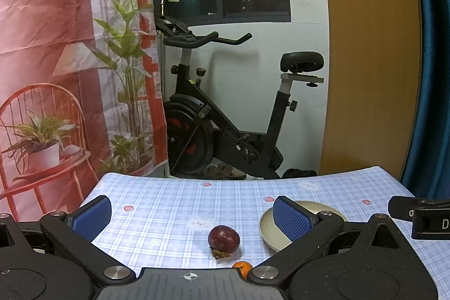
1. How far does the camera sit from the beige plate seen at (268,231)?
It's 47.8 centimetres away.
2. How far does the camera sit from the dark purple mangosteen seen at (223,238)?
It's 42.0 centimetres away.
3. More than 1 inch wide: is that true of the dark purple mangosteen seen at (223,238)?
yep
